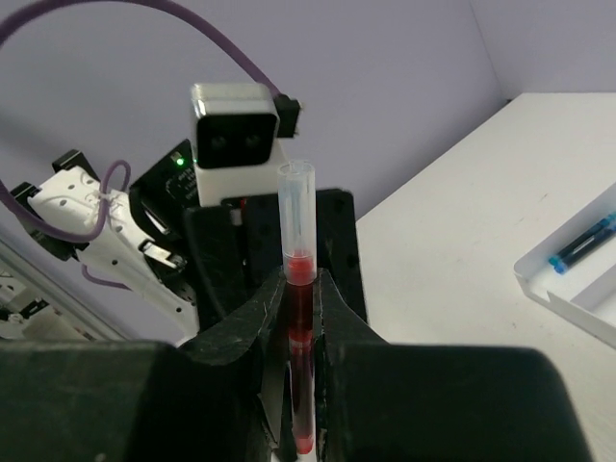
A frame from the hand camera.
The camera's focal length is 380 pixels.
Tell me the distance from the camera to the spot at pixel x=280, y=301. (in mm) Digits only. 108
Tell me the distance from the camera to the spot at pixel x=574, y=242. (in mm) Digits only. 456
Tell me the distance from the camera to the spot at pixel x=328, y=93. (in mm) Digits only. 756
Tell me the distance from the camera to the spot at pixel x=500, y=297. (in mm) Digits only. 467
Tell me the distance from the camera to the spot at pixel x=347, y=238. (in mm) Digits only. 210
